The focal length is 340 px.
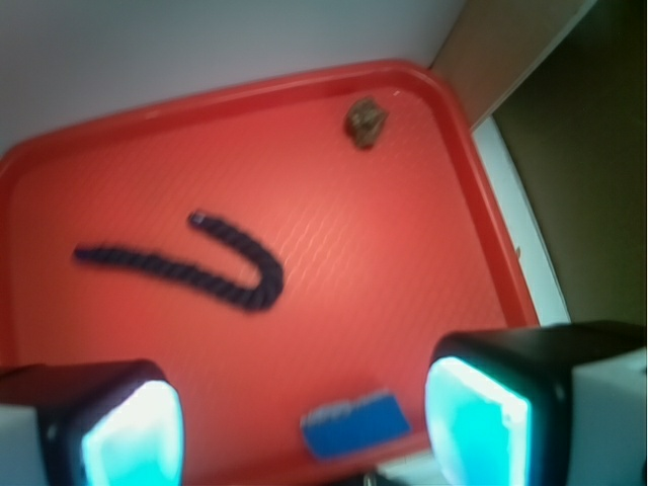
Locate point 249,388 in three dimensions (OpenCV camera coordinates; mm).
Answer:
(-41, 100, 235)

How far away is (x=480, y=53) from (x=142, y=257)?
0.970 ft

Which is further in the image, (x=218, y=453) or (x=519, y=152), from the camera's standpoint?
(x=519, y=152)

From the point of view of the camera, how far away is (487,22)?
220 millimetres

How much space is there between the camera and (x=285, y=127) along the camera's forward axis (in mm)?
285

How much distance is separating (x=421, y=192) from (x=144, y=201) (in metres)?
0.225

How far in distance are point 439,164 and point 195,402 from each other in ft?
0.879

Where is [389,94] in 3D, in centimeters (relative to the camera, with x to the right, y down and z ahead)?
(7.3, -13.8, 29.5)

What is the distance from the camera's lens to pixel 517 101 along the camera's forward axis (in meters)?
0.269

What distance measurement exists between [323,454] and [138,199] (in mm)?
233

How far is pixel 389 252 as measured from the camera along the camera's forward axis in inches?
10.29

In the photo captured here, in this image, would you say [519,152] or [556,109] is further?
[519,152]

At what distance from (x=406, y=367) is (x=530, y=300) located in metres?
0.107

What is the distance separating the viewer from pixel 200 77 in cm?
25.9

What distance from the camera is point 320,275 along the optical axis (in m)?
0.255

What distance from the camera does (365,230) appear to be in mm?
265

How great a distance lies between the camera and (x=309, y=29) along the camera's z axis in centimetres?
24.4

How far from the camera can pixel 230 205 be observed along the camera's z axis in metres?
0.265

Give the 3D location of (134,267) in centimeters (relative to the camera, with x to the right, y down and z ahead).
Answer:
(-13.0, 1.5, 24.6)

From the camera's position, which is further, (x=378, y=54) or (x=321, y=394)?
(x=378, y=54)

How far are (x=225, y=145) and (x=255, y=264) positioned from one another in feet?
0.349
